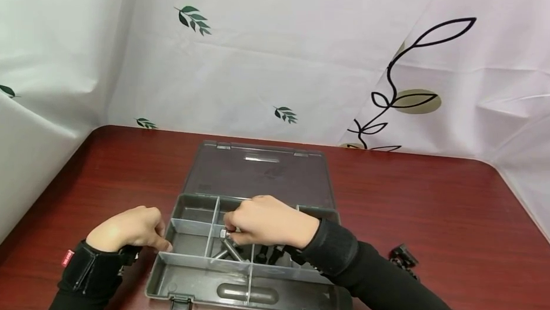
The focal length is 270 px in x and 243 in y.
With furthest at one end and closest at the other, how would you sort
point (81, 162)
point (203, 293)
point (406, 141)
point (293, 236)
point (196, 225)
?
point (406, 141)
point (81, 162)
point (196, 225)
point (203, 293)
point (293, 236)

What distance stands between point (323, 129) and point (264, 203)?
0.35m

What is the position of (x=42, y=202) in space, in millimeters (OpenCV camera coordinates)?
(-456, 102, 478)

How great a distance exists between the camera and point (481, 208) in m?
0.62

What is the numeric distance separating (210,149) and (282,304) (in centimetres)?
40.1

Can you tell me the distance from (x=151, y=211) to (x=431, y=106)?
0.56m

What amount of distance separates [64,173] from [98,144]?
0.353 feet

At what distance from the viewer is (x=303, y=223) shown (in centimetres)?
34.0

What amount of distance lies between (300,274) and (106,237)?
28.6cm

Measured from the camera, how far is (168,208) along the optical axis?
514 mm

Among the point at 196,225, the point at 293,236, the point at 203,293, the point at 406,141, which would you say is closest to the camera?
the point at 293,236

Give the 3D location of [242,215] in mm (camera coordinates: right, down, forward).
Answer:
(-43, 89, 351)

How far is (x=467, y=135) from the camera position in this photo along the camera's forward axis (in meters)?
0.65

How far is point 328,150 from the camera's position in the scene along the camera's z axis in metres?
0.70

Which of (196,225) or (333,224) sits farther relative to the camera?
(196,225)

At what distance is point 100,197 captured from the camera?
0.51m

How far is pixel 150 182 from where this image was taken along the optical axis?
555mm

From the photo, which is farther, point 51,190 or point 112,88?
point 112,88

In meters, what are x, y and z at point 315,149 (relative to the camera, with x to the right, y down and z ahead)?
(0.097, -0.013, 0.694)

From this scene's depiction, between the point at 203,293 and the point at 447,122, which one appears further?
the point at 447,122

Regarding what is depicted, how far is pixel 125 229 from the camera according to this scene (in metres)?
0.33

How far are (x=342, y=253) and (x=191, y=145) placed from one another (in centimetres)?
47.4

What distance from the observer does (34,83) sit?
15.81 inches
